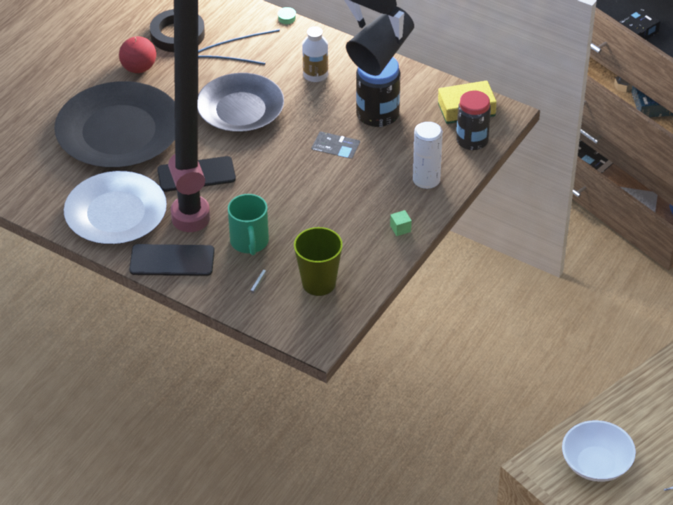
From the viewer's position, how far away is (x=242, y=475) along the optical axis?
3852 mm

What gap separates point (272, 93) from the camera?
12.038 ft

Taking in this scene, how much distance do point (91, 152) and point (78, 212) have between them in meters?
0.17

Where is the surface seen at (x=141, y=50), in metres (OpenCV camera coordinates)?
(-0.397, -0.411, 3.690)

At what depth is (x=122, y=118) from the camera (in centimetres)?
363.7

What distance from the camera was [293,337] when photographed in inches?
127.61

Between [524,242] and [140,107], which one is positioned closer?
[140,107]

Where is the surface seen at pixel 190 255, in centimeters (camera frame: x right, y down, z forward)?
(-27.2, 0.6, 337.0)

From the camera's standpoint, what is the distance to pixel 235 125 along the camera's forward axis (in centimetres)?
361.8

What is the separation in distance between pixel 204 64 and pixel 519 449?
41.83 inches

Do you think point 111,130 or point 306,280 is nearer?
point 306,280

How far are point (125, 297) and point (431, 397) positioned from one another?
76.4 cm

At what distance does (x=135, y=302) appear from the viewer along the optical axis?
13.759ft

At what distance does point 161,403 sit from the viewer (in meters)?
3.99

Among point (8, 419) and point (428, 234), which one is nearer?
point (428, 234)

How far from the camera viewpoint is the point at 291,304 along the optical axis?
129.71 inches

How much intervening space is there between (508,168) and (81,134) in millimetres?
1022
